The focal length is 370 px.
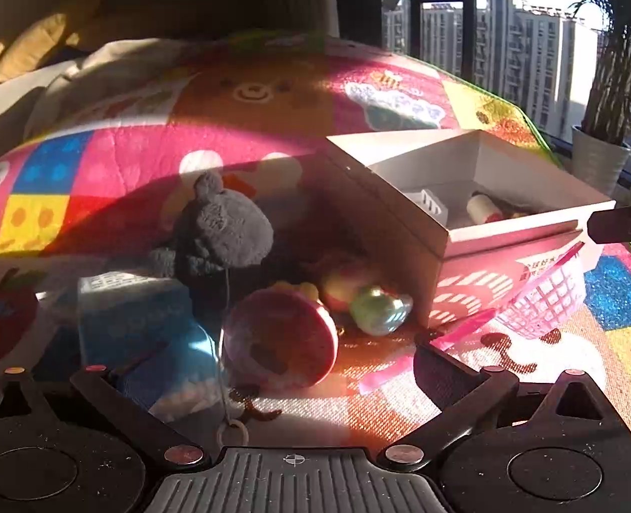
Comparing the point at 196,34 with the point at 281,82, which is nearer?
the point at 281,82

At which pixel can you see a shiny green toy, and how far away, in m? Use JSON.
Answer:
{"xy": [377, 311], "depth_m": 0.204}

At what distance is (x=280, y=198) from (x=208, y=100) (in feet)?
0.577

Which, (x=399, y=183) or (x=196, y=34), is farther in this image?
(x=196, y=34)

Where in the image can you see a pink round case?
[282, 341]

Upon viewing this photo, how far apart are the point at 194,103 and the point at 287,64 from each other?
0.160m

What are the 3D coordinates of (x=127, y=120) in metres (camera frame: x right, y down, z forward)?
(-0.229, -0.168, 0.397)

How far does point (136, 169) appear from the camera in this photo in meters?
0.372

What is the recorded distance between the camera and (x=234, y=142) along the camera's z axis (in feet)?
1.307

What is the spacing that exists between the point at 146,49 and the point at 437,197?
0.787 m

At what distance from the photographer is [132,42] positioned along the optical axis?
73.8cm

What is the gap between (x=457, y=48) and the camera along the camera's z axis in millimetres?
2480

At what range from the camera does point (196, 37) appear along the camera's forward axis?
857mm

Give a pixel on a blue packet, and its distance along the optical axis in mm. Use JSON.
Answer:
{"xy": [137, 321], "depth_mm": 163}

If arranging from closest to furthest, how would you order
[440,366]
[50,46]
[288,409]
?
1. [440,366]
2. [288,409]
3. [50,46]

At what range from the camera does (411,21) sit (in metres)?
2.812

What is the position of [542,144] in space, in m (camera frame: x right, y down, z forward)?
(0.350, -0.170, 0.479)

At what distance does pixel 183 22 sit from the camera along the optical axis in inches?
34.17

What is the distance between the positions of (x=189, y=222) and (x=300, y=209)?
6.36 inches

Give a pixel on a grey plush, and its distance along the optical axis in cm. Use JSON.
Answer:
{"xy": [217, 230], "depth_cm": 20.0}

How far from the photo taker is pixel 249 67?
48.5 centimetres
